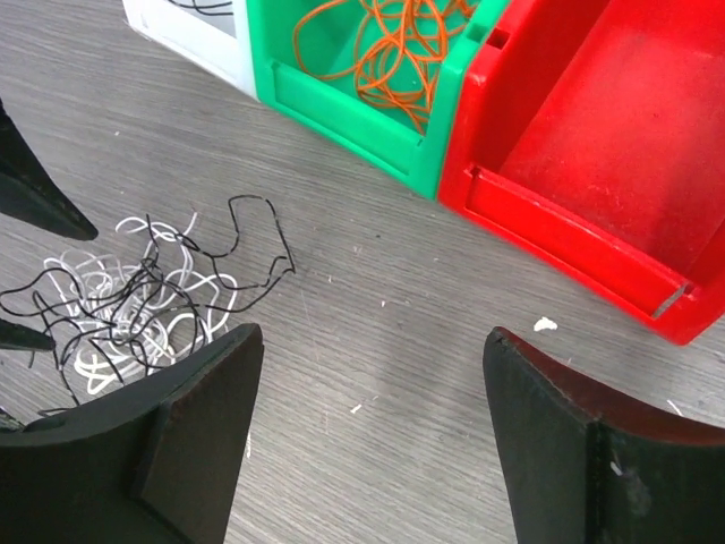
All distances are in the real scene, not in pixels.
| Euclidean distance pixel x=668, y=388 to pixel x=289, y=153 | 0.24 m |
| Euclidean distance pixel x=171, y=94 to pixel x=620, y=498 | 0.36 m |
| Euclidean distance pixel x=252, y=163 to pixel x=296, y=241 | 0.06 m |
| measured depth of pixel x=219, y=410 | 0.11 m |
| depth diff pixel x=252, y=163 - pixel x=668, y=388 | 0.10 m |
